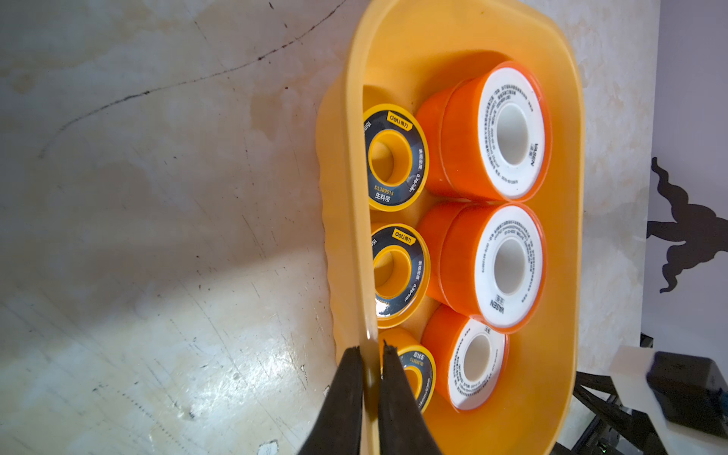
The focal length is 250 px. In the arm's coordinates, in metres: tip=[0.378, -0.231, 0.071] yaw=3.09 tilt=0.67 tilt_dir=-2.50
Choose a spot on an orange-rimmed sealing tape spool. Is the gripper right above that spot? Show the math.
Orange-rimmed sealing tape spool: pixel (415, 357)
Where the gripper would land: (315, 309)
Gap right in the image ≈ 0.057 m
Gap up in the image ≈ -0.034 m
Image right, in the arm's axes = (cos(yaw), sin(yaw)) = (cos(3.09), sin(3.09)) = (-0.999, 0.052)
Image up, in the arm's axes = (-sin(yaw), cos(yaw)) = (-0.052, -0.999)
Move = gap right · image right + gap up · image up = 0.057 · (-0.999, 0.052) + (-0.034) · (-0.052, -0.999) = (-0.055, 0.037) m
New position = tip + move = (0.378, -0.231) + (-0.055, 0.037) = (0.323, -0.194) m
Length of the move = √((-0.055)² + 0.037²) = 0.066 m
Lined up (within 0.02 m)? 0.066 ≥ 0.02, so no
